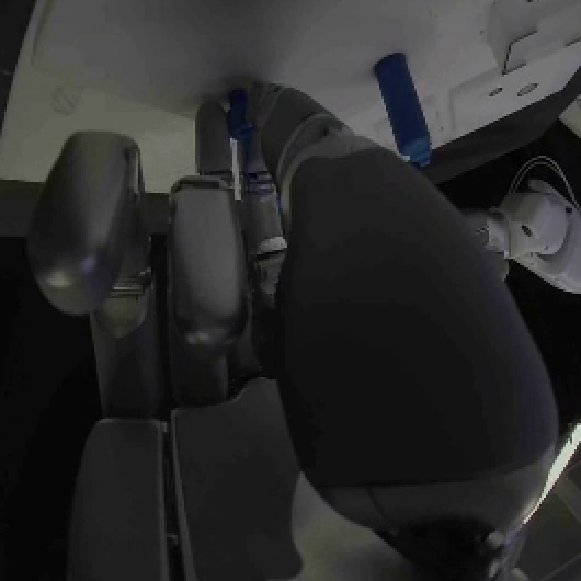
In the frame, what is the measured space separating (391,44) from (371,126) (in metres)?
0.09

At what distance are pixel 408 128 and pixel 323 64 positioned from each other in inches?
1.69

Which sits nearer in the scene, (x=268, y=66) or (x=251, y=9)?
(x=251, y=9)

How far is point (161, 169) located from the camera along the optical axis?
0.592 ft

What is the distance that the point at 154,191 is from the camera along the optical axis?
0.711ft

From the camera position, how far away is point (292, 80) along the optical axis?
110 mm

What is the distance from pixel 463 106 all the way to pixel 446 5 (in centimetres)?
13.1

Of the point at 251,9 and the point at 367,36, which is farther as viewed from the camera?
the point at 367,36

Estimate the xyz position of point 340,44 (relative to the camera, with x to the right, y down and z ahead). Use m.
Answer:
(0.019, -0.075, 0.095)

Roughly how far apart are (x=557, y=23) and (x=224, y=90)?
0.580 ft

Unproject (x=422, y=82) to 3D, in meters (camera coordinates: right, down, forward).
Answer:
(0.083, -0.102, 0.152)

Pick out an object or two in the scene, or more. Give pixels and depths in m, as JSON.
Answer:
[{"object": "small blue pin", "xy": [240, 117], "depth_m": 0.114}]

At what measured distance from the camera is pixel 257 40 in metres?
0.08

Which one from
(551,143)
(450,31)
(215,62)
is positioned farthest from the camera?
(551,143)

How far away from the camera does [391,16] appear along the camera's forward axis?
84 millimetres

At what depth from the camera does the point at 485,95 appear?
7.14 inches

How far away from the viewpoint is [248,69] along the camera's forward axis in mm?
96

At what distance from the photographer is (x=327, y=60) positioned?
4.05 inches
